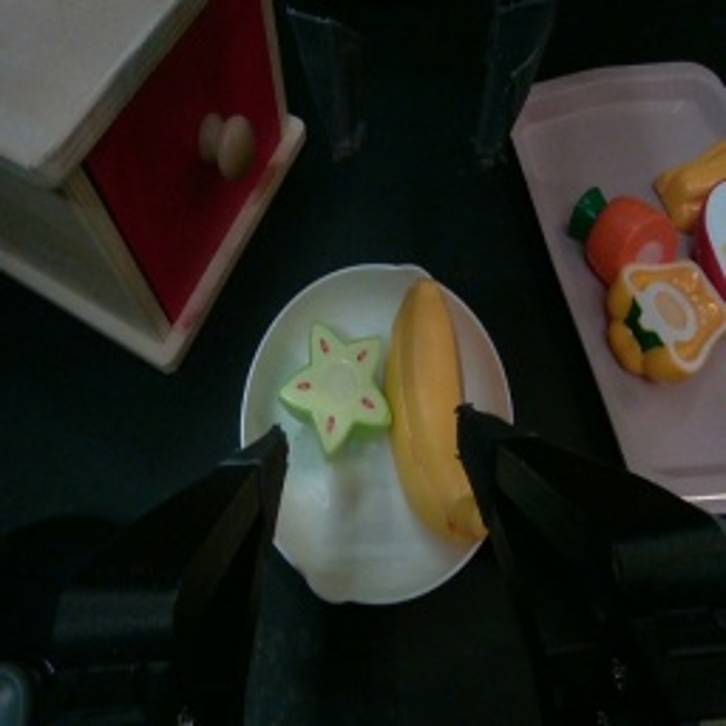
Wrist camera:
Relative to the camera, is pixel <185, 279> nearer than pixel <693, 60>? Return a boolean.
True
Relative to the camera, is pixel <395, 418> nearer than pixel <7, 324>? Return a boolean.
True
Relative to the camera, is pixel <659, 80> nearer than pixel <415, 341>? Return a boolean.
False
Could you check if pixel <77, 469> is closer to the camera than 40 centimetres? Return a boolean.
True
Give an estimate of the distance between pixel <185, 279> and pixel <395, 418>. Measure in centimetres.
I get 12.3 centimetres.
I'm wondering how far pixel <693, 60> is from pixel <77, 469>. Measure in centimetres.
It comes to 43.0 centimetres.
